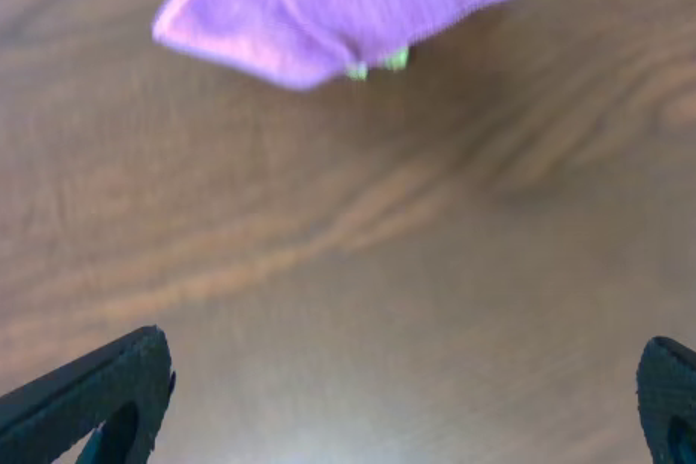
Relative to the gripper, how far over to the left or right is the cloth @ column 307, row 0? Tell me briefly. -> It's 5.6 centimetres to the left.
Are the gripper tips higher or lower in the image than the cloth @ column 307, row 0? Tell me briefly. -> In the image, the gripper tips appear lower than the cloth @ column 307, row 0.
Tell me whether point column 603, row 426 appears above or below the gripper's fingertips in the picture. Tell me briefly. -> In the picture, point column 603, row 426 is below the gripper's fingertips.
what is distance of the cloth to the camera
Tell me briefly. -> The depth is 28.0 centimetres.
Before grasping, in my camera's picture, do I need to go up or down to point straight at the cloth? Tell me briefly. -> I'd say up.
